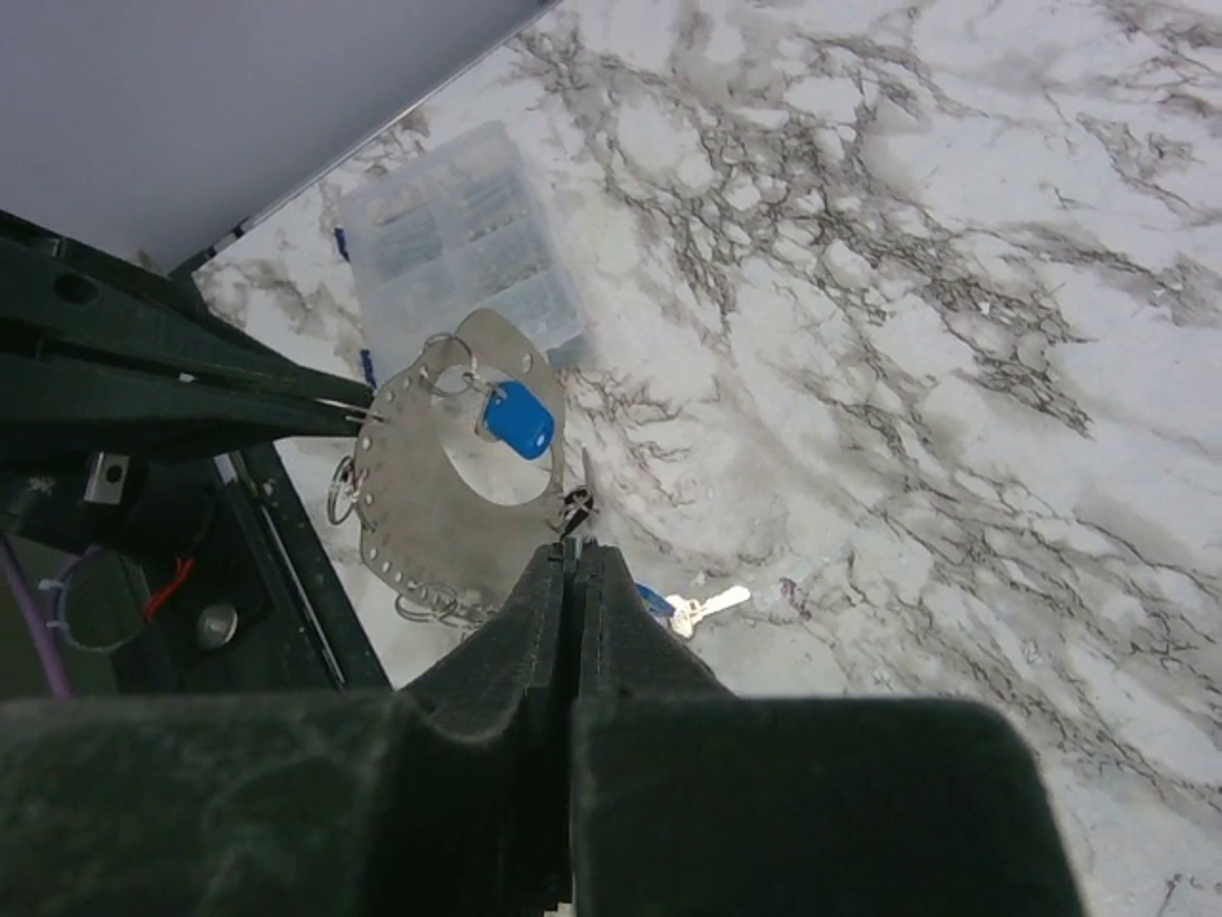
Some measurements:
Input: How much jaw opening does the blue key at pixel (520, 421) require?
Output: 2.8 centimetres
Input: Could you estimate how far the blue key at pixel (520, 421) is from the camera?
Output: 27.4 centimetres
